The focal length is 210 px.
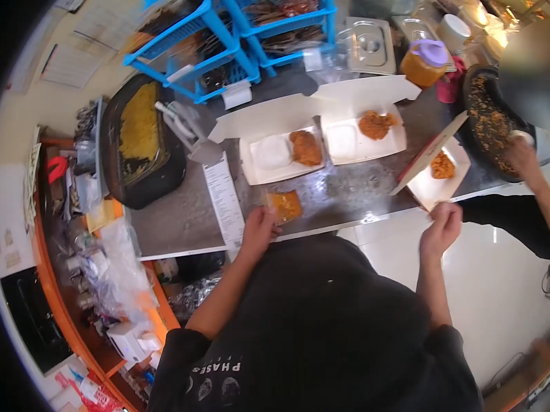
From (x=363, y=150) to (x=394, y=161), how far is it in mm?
85

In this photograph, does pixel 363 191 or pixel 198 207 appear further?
pixel 198 207

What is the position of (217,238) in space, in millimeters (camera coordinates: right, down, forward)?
(-165, 90, 586)

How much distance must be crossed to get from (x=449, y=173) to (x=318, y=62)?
43.8 cm

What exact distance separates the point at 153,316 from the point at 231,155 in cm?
77.1

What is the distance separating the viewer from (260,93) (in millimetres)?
552

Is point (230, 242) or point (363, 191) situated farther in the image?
point (230, 242)

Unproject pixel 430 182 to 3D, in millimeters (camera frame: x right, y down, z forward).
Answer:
(396, -61, 434)

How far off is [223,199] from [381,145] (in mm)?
440

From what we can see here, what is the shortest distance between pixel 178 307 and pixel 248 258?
1.052 m

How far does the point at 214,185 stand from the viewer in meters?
0.585

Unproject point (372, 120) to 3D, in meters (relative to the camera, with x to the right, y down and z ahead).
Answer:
(0.217, -0.198, 0.416)

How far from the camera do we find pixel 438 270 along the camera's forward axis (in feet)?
0.983

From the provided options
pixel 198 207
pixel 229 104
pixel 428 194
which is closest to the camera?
pixel 428 194

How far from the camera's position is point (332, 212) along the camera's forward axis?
1.685 ft

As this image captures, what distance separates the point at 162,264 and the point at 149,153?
105.8 cm

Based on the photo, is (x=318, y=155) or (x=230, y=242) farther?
(x=230, y=242)

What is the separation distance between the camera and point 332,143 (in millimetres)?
456

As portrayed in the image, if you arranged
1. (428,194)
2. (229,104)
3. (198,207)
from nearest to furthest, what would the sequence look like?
1. (428,194)
2. (229,104)
3. (198,207)

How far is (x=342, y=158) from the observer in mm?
456

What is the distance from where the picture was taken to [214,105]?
1.837 feet

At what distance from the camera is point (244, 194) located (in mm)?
564

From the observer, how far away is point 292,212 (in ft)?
1.681
